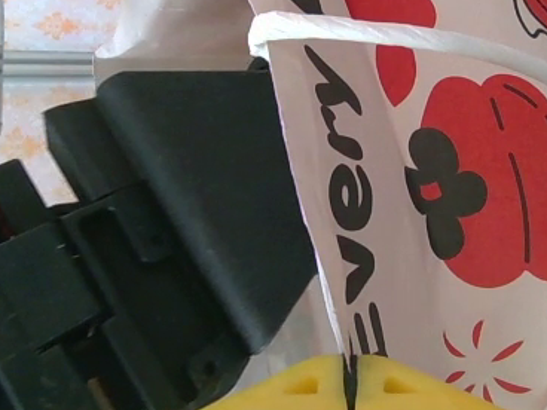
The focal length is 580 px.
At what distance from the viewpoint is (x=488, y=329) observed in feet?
0.415

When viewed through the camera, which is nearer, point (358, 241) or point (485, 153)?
point (358, 241)

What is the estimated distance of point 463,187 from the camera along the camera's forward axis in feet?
0.429

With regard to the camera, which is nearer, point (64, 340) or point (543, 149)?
point (64, 340)

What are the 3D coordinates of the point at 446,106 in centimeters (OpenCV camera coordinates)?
(4.1, -2.3, 13.3)

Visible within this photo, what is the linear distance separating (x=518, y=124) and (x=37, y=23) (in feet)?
2.587

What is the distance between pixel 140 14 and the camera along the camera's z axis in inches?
6.24

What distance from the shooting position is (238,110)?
0.119 m

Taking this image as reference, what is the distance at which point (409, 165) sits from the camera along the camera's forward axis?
12.5 cm

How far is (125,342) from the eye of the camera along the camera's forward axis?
0.103 meters

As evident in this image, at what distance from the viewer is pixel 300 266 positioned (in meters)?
0.112

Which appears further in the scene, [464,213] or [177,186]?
[464,213]

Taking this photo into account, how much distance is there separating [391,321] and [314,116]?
3.9cm

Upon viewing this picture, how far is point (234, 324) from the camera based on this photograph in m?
0.109

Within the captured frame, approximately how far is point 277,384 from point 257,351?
0.027 meters

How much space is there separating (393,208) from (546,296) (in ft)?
0.174

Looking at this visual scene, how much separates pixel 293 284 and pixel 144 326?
27mm

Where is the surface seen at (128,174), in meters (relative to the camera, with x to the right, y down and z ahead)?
(-0.027, -0.006, 0.112)

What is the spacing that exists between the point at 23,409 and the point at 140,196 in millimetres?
38

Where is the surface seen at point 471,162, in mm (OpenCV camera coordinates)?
(47, -10, 133)

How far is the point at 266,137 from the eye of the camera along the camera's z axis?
119 millimetres
